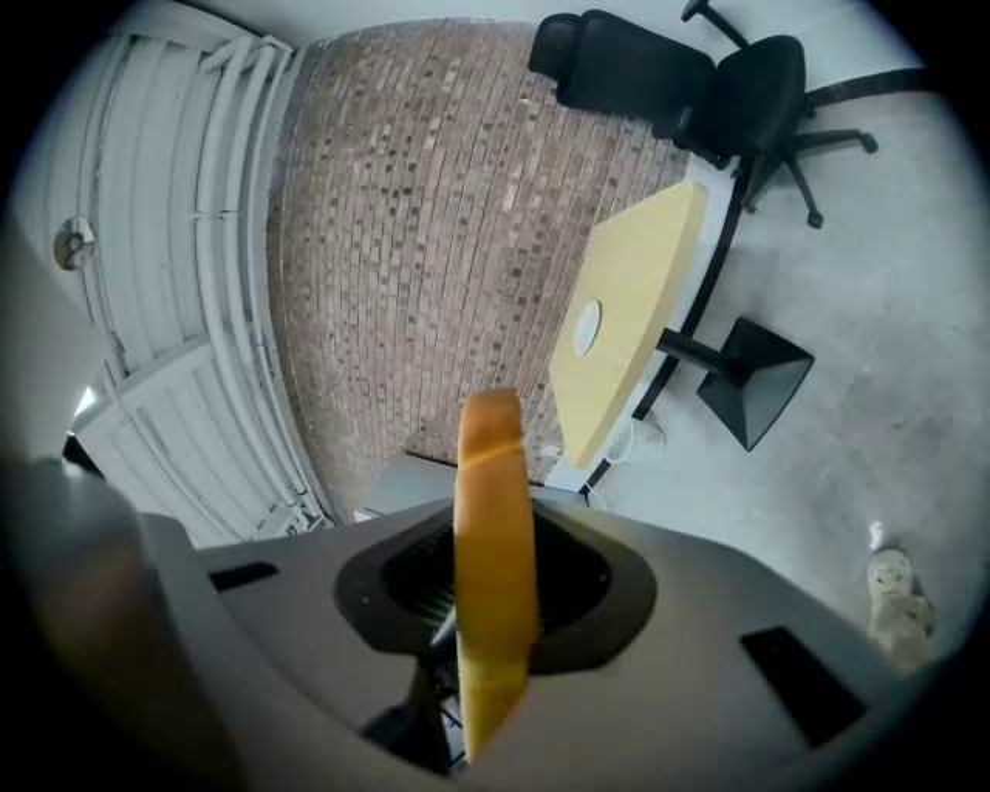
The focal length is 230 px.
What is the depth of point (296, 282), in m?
1.144
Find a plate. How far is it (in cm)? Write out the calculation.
Location: (587, 327)
Edges: (580, 355), (593, 302)
Size in pixels = √((593 − 580)² + (355 − 302)²) = 55 px
True size ≈ 15.4 cm
Distance = focal length × true size / size in pixels = 230 × 15.4 / 55 = 64.4 cm
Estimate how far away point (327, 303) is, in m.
1.208
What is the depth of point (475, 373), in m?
1.353
